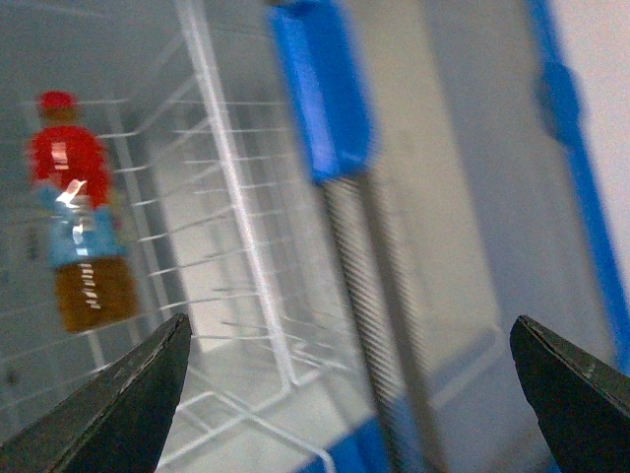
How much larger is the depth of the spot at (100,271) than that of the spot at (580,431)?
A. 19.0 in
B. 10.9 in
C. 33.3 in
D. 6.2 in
B
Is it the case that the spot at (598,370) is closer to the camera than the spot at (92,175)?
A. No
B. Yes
B
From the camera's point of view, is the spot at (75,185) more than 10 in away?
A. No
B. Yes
B
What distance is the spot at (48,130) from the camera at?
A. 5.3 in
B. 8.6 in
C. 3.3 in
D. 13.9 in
D
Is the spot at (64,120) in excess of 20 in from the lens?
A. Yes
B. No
B
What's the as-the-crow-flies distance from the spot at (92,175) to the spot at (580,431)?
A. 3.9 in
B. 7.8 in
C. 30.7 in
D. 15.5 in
D
